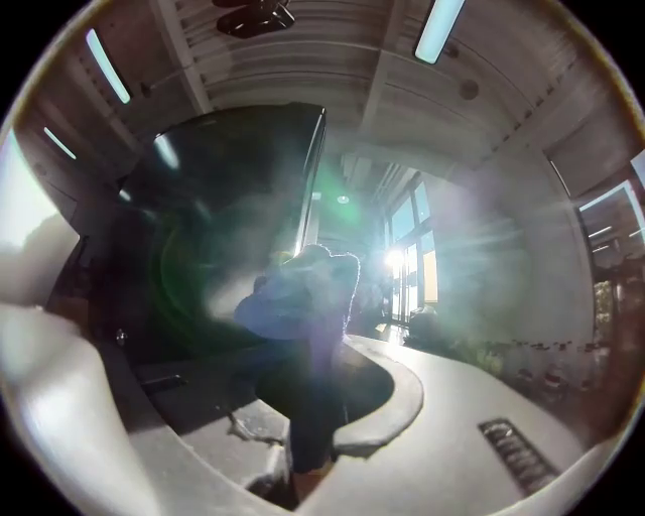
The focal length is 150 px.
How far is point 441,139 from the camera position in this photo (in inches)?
54.47

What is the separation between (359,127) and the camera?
4.463 feet

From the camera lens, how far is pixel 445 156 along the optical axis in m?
1.599

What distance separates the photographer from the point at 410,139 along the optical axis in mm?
1523

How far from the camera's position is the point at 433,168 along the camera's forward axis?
5.312 feet

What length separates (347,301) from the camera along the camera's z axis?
0.269 feet

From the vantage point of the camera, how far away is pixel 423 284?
332.7cm

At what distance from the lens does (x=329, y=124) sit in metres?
1.475

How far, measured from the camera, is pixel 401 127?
1.398 meters

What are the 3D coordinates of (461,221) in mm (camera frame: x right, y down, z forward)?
(2280, -678, 2066)
